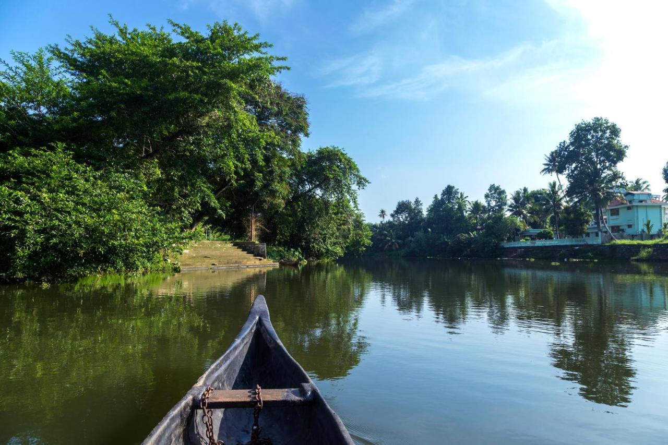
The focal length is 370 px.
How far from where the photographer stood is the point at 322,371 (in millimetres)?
3965

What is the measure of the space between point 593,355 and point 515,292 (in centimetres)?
655

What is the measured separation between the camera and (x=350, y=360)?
4.37 m

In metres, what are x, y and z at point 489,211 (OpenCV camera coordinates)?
(22.66, -1.60, 54.19)

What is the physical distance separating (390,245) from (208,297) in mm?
52806

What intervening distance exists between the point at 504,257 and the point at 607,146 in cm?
1441

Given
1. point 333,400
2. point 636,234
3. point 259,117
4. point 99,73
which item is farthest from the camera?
point 636,234

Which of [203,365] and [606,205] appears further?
[606,205]

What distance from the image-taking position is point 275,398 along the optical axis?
2.24 meters

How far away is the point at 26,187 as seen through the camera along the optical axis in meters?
8.30

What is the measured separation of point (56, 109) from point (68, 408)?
40.3 feet

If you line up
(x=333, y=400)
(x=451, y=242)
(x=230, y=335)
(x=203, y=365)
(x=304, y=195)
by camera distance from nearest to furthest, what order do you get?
(x=333, y=400) < (x=203, y=365) < (x=230, y=335) < (x=304, y=195) < (x=451, y=242)

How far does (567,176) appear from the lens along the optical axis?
3831cm

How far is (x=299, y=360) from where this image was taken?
4289 mm

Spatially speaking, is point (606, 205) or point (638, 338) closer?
point (638, 338)

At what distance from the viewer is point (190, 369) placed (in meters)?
3.88

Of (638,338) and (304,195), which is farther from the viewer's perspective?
(304,195)

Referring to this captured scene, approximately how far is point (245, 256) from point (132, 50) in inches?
438

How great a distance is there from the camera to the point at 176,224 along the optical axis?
11.4m

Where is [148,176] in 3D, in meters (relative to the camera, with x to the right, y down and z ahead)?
(-6.64, -1.64, 13.29)

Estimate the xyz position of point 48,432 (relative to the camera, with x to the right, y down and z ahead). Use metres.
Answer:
(-1.97, 1.45, 2.56)

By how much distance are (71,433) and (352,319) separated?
4.83 metres

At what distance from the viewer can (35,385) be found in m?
3.35
